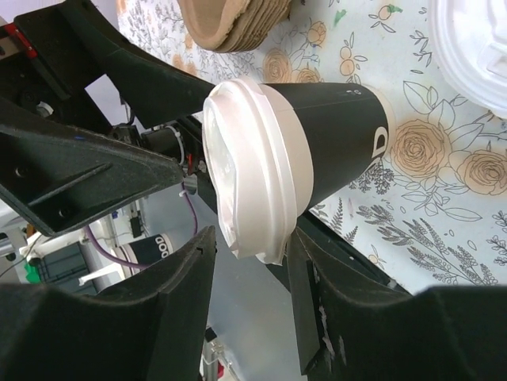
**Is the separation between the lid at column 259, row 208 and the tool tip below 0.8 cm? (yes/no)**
No

